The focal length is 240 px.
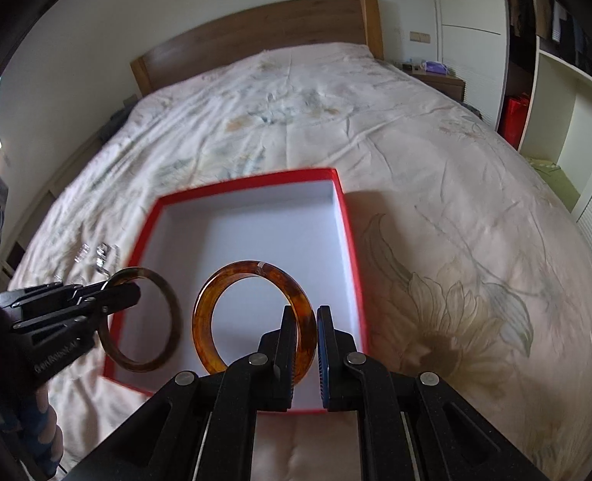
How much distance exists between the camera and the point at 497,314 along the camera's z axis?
5.06 inches

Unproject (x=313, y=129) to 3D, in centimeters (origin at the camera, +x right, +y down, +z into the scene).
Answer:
(2.8, -18.3, 35.9)

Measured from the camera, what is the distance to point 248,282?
0.202 metres

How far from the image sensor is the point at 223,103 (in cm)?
64.8

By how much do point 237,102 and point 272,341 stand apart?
707 mm

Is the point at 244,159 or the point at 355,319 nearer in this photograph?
the point at 355,319

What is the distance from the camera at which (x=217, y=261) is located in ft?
0.721

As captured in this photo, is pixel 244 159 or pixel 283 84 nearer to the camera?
pixel 244 159

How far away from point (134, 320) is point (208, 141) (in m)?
0.379

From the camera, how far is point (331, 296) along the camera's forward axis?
7.20 inches

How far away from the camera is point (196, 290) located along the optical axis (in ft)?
0.665

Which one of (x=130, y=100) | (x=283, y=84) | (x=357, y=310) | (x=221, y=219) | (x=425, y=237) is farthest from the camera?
(x=130, y=100)

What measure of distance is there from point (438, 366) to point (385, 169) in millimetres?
211

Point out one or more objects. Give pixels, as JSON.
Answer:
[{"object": "wooden headboard", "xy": [261, 31]}, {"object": "amber bangle", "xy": [231, 274]}]

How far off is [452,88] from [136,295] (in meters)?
1.818

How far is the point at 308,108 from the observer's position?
1.467ft

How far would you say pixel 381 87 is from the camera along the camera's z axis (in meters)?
0.523

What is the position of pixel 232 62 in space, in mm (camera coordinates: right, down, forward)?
(-462, -1267, 1294)
